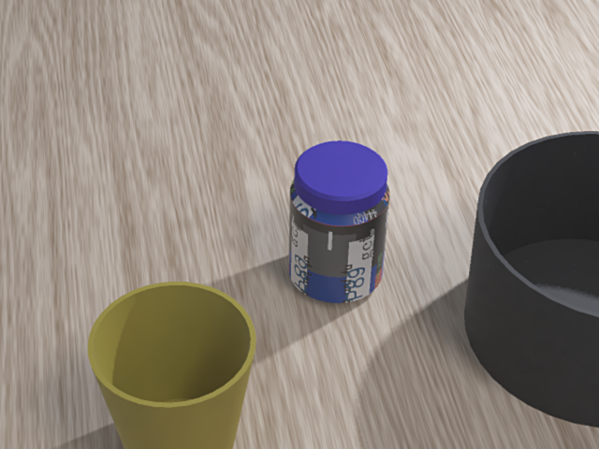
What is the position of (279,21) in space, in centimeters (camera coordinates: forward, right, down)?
(103.8, -1.7, -17.6)

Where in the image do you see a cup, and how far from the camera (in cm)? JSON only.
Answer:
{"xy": [173, 365], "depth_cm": 70.9}

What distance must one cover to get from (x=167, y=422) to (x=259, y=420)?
4.11 inches

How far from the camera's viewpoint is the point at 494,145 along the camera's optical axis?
36.09 inches

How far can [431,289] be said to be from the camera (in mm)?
802

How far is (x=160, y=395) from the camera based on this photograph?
2.358 feet

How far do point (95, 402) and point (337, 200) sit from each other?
0.19m

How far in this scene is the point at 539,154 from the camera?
77.6 centimetres

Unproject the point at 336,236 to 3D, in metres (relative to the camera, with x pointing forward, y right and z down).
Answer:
(0.742, 0.023, 0.007)

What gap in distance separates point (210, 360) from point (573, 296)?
25.3 centimetres

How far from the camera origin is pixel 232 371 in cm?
68.9

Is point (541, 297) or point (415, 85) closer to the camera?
point (541, 297)

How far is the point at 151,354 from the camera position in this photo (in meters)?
0.70

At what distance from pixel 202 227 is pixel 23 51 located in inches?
10.48

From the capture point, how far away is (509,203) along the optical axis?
0.79 m

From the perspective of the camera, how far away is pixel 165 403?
2.017 feet

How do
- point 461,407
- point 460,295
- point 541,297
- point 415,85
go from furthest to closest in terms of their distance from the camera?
point 415,85, point 460,295, point 461,407, point 541,297

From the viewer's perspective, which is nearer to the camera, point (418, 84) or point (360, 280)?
point (360, 280)
